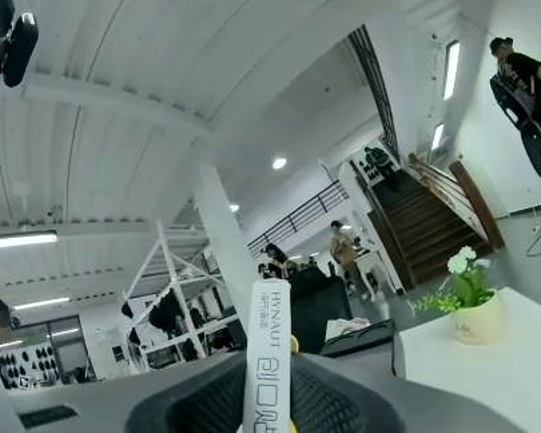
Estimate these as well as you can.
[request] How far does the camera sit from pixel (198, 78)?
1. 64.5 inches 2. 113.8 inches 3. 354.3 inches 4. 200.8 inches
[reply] 1
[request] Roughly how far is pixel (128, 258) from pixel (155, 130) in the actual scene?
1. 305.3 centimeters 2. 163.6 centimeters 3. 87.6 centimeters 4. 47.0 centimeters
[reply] 1
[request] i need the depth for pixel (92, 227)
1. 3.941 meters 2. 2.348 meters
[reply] 2
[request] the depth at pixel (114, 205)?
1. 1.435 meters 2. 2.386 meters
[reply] 2
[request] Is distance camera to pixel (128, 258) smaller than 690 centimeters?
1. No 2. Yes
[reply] 2
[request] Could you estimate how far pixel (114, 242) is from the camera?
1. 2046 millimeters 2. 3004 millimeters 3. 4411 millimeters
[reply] 2
